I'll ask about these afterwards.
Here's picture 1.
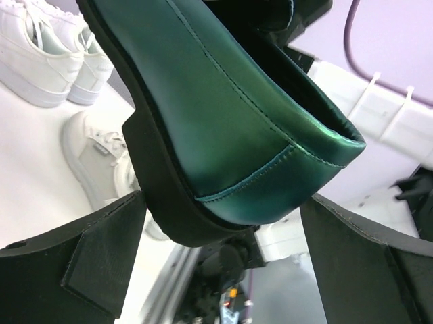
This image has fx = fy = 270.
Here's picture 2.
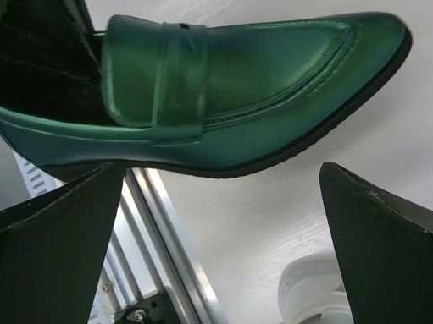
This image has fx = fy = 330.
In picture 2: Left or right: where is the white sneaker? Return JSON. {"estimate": "right"}
